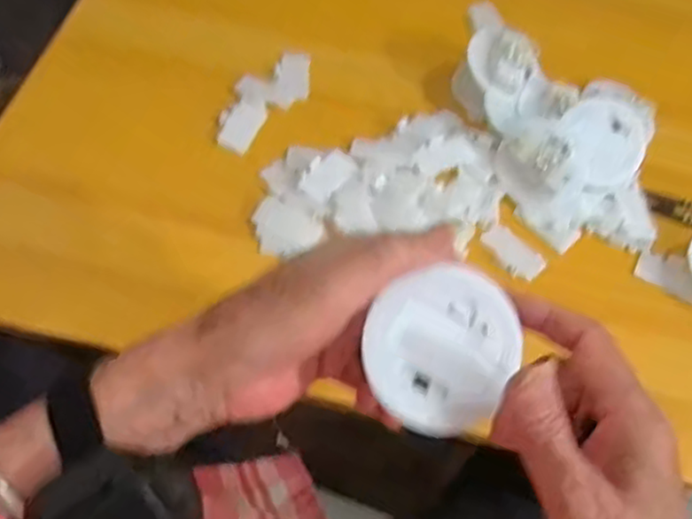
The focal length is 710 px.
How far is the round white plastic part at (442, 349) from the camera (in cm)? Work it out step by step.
Opposite edges: (442, 263), (442, 437)
True span ≈ 7.2 cm
Span in pixels = 437 - 263 = 174 px
Distance from the camera = focal length * true span / span in pixels = 710 * 7.2 / 174 = 29.4 cm
